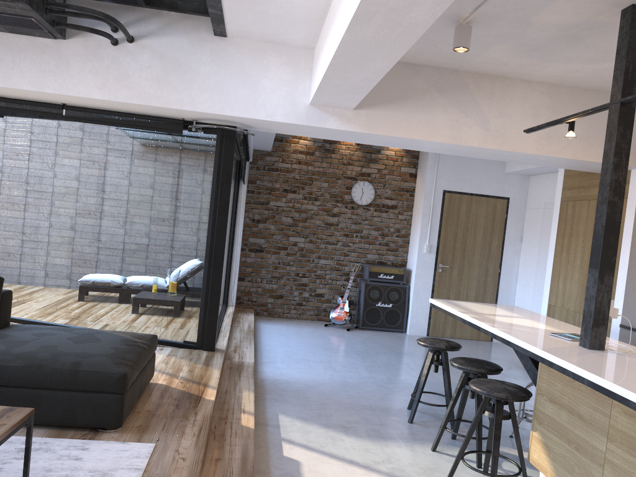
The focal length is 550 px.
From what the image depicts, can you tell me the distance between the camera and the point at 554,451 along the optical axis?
9.15ft

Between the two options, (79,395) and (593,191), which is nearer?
(79,395)

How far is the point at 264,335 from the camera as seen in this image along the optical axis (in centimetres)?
687

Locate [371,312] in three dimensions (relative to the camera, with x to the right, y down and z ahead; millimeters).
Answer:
(777, 942, 7969)

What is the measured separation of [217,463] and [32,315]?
10.8 ft

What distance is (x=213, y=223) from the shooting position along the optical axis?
4.98 m

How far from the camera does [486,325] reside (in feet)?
12.1

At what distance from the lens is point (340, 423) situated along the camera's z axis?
409 centimetres

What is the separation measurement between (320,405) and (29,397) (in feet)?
7.28

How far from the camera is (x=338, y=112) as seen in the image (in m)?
4.53

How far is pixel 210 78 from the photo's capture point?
14.4 ft

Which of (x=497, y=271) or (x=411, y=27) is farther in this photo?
(x=497, y=271)

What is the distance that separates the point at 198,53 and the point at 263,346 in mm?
3316

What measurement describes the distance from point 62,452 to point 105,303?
2666 millimetres

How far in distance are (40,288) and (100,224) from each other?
0.89m

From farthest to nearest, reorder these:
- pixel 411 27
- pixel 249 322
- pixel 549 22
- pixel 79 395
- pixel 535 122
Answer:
pixel 249 322
pixel 535 122
pixel 549 22
pixel 79 395
pixel 411 27

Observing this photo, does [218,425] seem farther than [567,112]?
No

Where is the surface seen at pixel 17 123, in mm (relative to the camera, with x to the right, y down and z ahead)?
(-2917, -1202, 5350)

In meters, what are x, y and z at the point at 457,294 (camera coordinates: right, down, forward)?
(2.02, 0.69, 7.99)

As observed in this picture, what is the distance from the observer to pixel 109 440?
2.92 m

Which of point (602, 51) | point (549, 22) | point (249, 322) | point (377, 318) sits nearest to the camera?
point (549, 22)

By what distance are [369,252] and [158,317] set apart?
3928 mm

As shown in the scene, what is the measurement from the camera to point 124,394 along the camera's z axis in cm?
304
